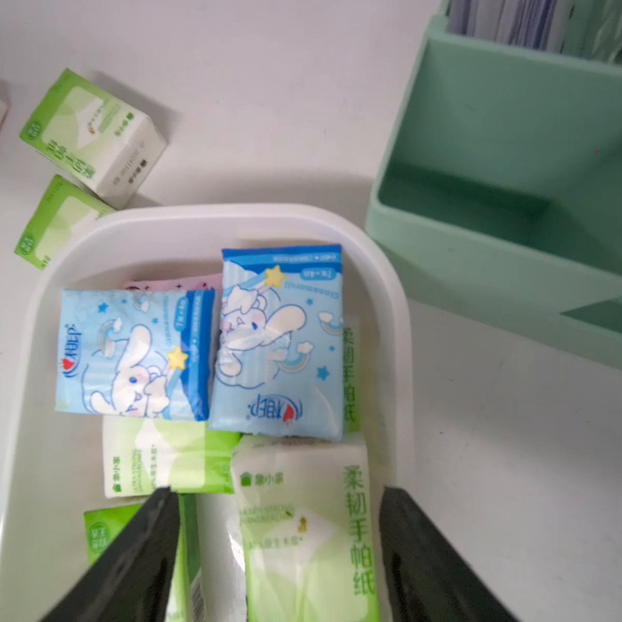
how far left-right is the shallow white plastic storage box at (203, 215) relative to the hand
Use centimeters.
Left 3.0 centimetres
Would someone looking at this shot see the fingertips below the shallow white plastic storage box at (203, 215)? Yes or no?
Yes
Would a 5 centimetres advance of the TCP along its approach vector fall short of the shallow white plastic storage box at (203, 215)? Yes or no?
Yes
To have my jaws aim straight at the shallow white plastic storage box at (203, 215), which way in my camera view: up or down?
Up
